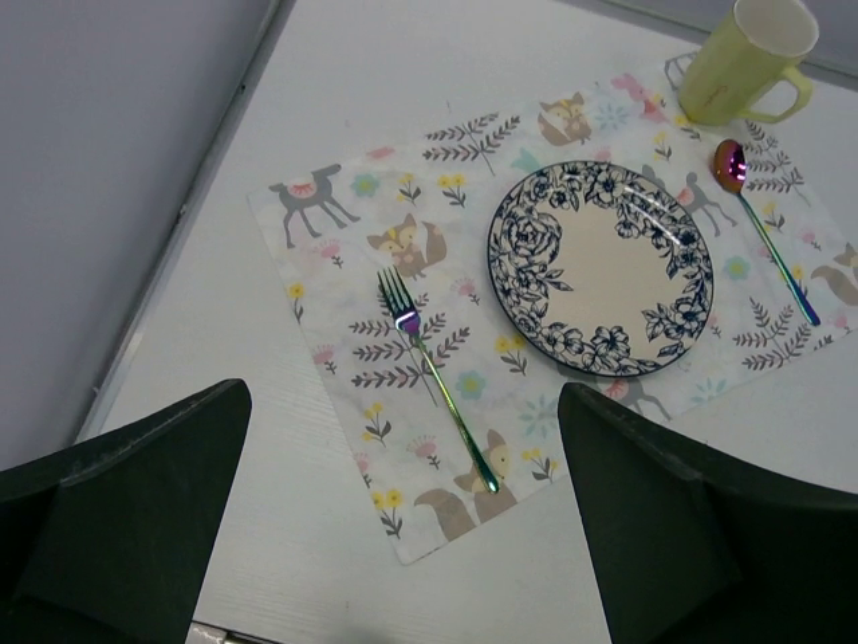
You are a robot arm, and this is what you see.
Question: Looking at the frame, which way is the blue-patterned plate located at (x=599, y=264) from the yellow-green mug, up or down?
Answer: down

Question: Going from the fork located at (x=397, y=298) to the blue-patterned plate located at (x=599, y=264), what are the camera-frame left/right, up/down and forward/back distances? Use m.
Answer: 0.190 m right / 0.034 m up / 0.030 m forward

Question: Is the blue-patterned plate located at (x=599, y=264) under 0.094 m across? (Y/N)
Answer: N

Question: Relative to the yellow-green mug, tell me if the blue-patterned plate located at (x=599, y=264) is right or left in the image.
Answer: left

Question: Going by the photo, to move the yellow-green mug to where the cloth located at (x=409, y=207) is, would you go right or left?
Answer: left

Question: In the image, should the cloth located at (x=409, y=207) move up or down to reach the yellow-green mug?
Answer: up

